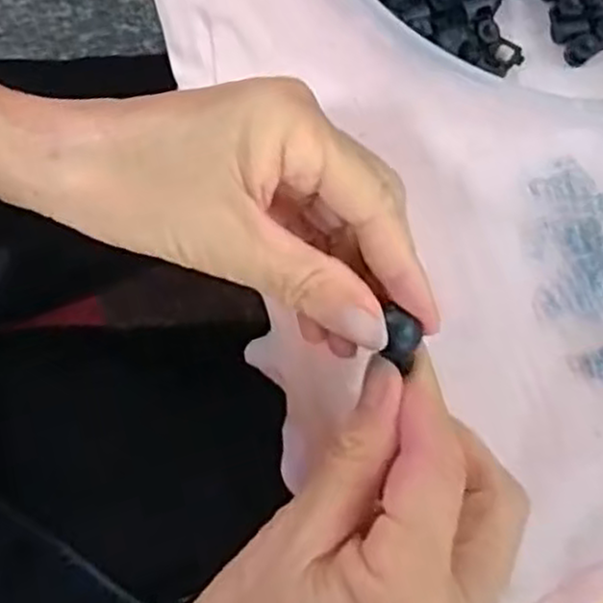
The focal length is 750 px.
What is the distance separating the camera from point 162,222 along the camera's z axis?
219mm

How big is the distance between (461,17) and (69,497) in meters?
0.31

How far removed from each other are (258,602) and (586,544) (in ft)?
0.43

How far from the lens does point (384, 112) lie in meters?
0.29

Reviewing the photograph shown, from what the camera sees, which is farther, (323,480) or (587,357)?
(587,357)

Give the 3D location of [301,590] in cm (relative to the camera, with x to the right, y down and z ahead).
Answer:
(-0.1, 7.4, 22.1)

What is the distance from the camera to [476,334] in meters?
0.29

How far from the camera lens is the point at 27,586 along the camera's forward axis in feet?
1.36

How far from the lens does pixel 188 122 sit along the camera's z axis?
21.4 centimetres

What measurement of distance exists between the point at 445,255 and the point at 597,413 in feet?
0.25

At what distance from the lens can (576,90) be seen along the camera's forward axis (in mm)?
297

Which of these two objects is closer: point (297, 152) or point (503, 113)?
point (297, 152)

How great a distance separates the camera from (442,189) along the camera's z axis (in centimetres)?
29.2

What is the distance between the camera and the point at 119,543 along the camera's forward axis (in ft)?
1.37

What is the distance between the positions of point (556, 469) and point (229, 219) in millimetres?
153

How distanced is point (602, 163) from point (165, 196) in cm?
17.8

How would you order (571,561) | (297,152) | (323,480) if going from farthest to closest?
(571,561)
(323,480)
(297,152)

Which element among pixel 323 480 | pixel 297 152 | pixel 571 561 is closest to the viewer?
pixel 297 152

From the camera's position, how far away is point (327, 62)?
28.9 cm

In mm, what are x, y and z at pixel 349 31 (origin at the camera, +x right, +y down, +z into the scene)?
(19, -110, 289)

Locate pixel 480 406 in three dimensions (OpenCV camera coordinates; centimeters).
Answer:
(6.4, 3.4, 28.7)

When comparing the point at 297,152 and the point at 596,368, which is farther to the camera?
the point at 596,368

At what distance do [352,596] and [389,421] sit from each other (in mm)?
51
